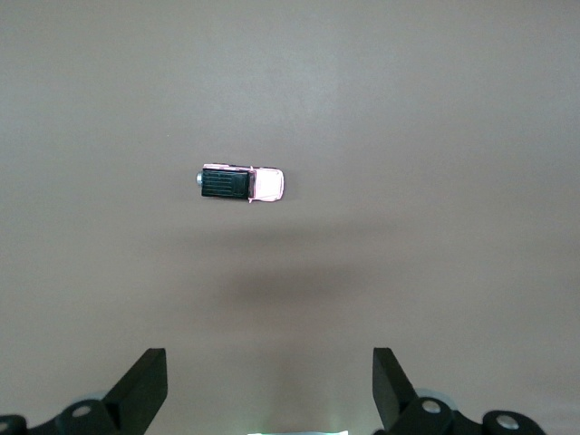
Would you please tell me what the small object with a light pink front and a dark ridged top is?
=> A toy car.
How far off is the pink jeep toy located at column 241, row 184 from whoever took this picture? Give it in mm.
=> 522 mm.
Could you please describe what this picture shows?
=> A small toy vehicle sits on a plain, slightly shiny grey surface, with two black gripper fingers reaching in from the bottom of the view.
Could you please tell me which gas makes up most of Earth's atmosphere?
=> Nitrogen.
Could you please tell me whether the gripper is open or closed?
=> It is open.
